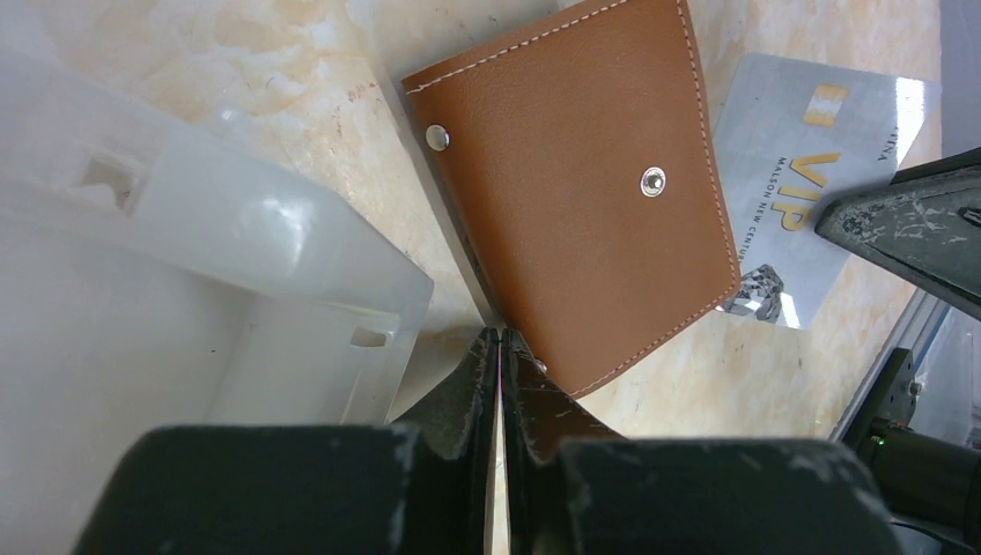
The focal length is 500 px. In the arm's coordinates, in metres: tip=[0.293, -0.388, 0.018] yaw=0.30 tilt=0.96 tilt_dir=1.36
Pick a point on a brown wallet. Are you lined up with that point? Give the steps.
Brown wallet: pixel (563, 118)
Where the gripper would land if lowered vertically: (487, 339)
Offset right in the picture ≈ 0.007 m
Offset up in the picture ≈ 0.062 m
Picture right, in the arm's axes = (cos(yaw), sin(yaw)) = (cos(0.30), sin(0.30)) = (0.955, 0.296)
Picture up, in the arm's axes = (-sin(yaw), cos(yaw)) = (-0.296, 0.955)
Move = offset right · picture right + offset up · picture up = 0.007 · (0.955, 0.296) + 0.062 · (-0.296, 0.955) = (-0.012, 0.061) m
Goal = tip + move = (0.293, -0.388) + (-0.012, 0.061) = (0.281, -0.327) m
Length of the move = √((-0.012)² + 0.061²) = 0.062 m
Lined up (within 0.02 m)? 0.062 ≥ 0.02, so no
